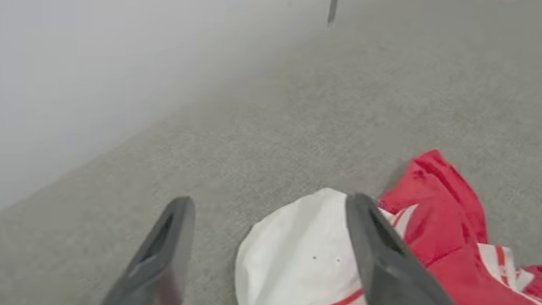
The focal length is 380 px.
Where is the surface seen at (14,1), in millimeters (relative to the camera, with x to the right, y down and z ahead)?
(-205, -121, 298)

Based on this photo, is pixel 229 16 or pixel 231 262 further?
pixel 229 16

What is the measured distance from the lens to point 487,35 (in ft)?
1.45

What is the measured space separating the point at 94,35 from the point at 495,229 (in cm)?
37.5

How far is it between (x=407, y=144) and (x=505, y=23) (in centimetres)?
28.2

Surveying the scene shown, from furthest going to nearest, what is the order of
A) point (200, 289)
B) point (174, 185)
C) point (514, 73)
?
point (514, 73) > point (174, 185) > point (200, 289)

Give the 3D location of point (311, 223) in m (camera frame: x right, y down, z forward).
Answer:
(0.024, 0.042, 0.225)

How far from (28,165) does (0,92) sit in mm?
86

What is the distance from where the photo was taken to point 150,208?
27.0 centimetres

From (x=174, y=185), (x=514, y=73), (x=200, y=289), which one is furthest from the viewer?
(x=514, y=73)

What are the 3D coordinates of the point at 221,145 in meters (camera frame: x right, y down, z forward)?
(-0.041, -0.006, 0.313)

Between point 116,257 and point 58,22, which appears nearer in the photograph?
point 116,257

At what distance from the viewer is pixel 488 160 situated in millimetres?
299

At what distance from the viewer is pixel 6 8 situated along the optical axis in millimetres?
297

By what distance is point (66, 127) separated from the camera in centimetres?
39.2

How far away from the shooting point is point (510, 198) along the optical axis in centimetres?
27.6

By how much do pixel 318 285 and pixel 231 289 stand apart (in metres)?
0.06

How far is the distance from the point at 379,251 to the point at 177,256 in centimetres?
4.3

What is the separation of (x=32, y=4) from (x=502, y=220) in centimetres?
39.8

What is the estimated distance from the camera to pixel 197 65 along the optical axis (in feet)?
1.55

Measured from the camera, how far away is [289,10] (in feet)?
1.77

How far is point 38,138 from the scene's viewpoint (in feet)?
1.24

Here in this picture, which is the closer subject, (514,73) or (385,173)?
(385,173)
